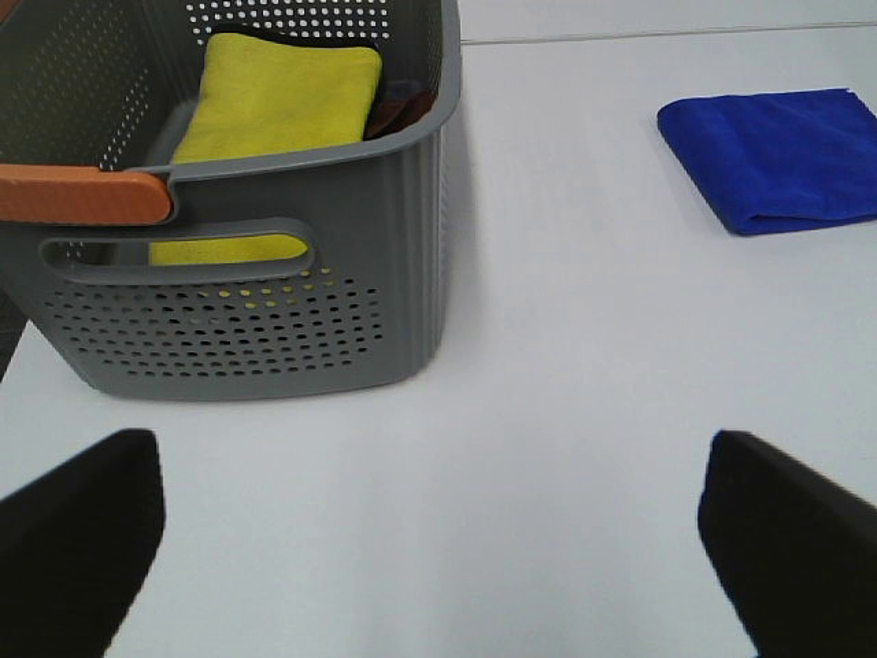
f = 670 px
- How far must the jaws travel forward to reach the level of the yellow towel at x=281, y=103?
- 40.7cm
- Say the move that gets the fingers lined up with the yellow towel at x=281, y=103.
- left 10.5cm, up 3.1cm
